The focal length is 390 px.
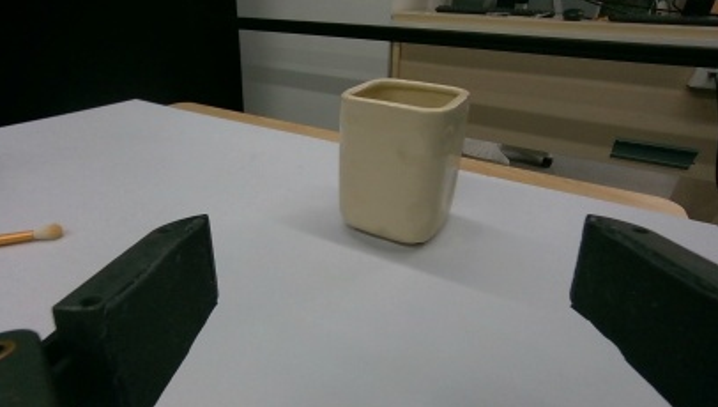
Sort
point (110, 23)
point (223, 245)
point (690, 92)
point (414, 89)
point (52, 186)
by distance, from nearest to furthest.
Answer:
point (223, 245)
point (414, 89)
point (52, 186)
point (690, 92)
point (110, 23)

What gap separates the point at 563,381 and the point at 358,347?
0.347ft

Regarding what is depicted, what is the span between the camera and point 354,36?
3.887 ft

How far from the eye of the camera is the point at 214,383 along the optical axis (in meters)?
0.186

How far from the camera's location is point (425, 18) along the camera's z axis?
4.393ft

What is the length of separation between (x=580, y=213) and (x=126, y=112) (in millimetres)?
640

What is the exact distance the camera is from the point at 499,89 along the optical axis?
1341mm

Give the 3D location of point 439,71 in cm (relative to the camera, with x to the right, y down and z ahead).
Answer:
(29.7, -48.6, 141.8)

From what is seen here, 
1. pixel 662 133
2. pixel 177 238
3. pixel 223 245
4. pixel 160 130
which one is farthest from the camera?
pixel 662 133

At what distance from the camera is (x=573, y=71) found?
3.962 feet

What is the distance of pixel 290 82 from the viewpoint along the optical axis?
1.737 metres

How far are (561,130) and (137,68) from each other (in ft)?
5.160

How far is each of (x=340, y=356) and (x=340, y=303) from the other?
4.1 cm

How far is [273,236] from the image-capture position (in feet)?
0.994

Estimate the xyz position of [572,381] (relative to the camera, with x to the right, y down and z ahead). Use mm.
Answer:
(108, 90, 193)

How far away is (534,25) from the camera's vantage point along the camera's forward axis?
3.905ft

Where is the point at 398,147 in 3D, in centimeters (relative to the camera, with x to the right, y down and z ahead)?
(2.6, -3.7, 25.6)

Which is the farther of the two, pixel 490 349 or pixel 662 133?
pixel 662 133

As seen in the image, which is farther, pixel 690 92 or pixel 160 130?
pixel 690 92

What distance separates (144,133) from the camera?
0.513m

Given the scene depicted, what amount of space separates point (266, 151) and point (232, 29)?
1.199 meters

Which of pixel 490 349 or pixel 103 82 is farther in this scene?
pixel 103 82
